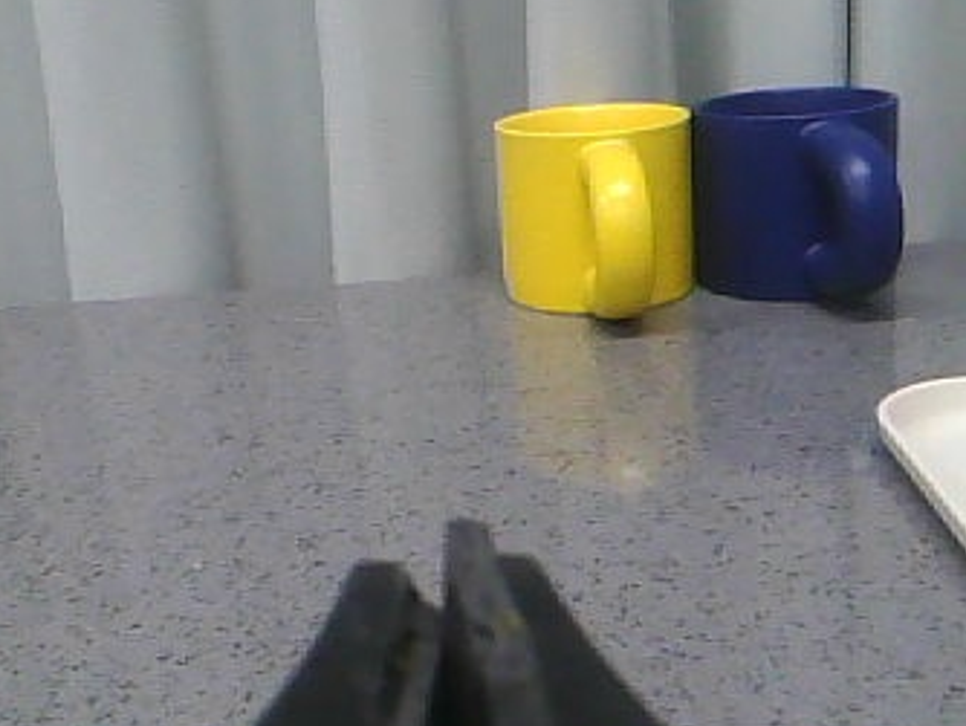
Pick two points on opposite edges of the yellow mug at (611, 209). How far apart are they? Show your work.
Physical size ≈ 8.3 cm
Opposite edges: (503, 215), (690, 206)
Apparent size = sqrt((690 - 503)^2 + (215 - 206)^2) = 187 px
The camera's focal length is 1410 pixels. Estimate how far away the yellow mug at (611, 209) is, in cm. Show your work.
Depth = focal length * physical size / apparent size = 1410 * 8.3 / 187 = 62.6 cm
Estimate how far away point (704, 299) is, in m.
0.635
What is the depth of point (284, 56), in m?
0.715
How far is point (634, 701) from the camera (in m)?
0.092
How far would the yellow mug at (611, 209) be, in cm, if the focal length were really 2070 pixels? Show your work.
Depth = focal length * physical size / apparent size = 2070 * 8.3 / 187 = 91.9 cm
